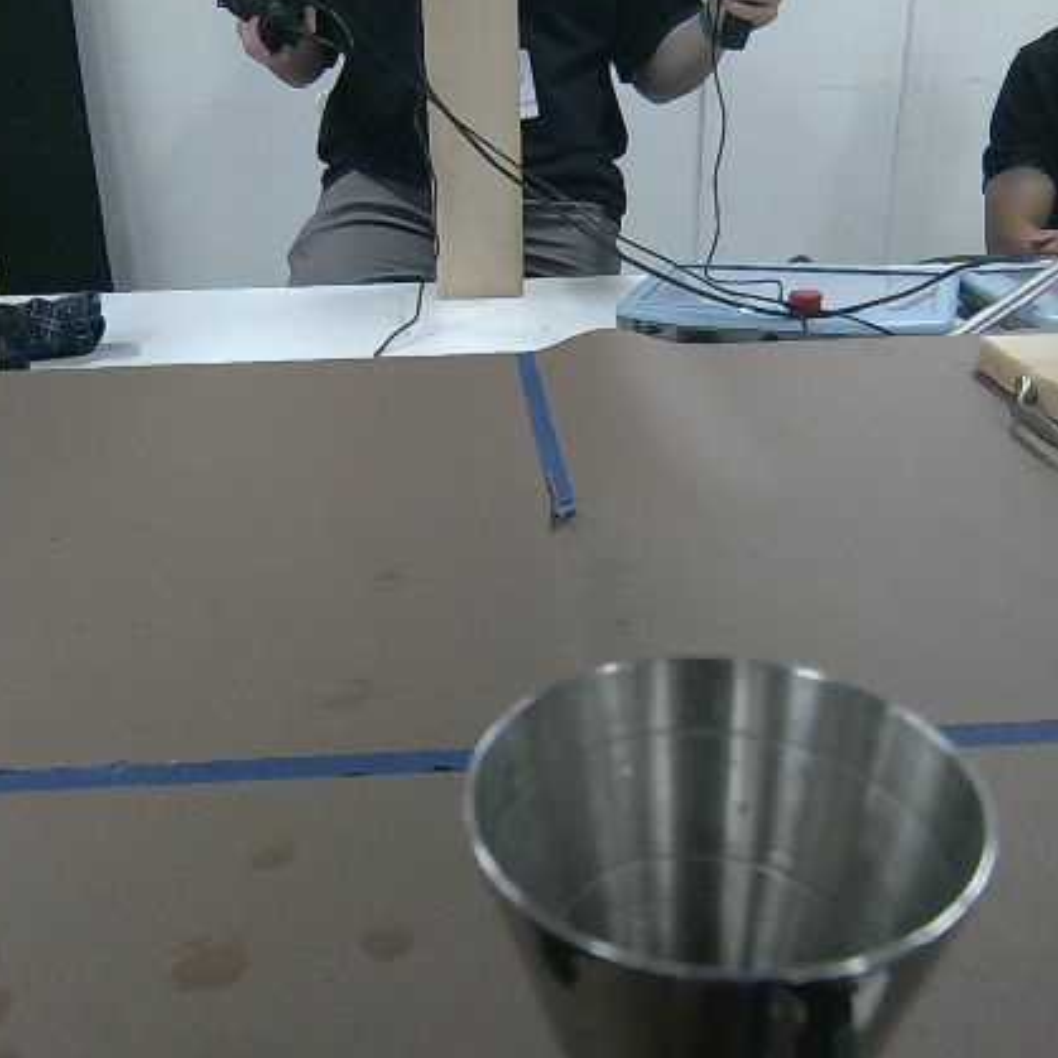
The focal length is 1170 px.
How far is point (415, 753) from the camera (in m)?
0.320
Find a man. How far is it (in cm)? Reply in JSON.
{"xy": [609, 1], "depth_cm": 153.5}
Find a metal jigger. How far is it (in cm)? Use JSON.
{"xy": [733, 852], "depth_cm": 13.3}
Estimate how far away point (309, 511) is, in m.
0.477
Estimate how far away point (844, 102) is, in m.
2.432
